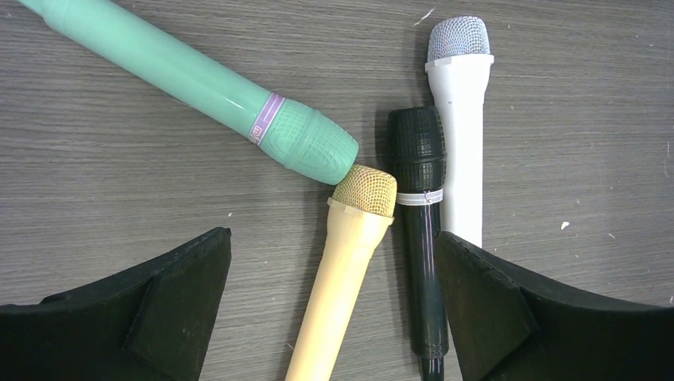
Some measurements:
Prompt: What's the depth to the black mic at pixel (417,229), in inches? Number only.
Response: 10.3

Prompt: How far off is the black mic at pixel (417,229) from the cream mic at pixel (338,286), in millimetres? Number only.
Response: 73

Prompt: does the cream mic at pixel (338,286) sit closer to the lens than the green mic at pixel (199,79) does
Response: no

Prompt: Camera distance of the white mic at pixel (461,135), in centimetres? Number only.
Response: 26.1

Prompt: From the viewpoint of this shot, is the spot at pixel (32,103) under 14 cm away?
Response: no

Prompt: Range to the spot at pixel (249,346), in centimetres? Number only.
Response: 26.8

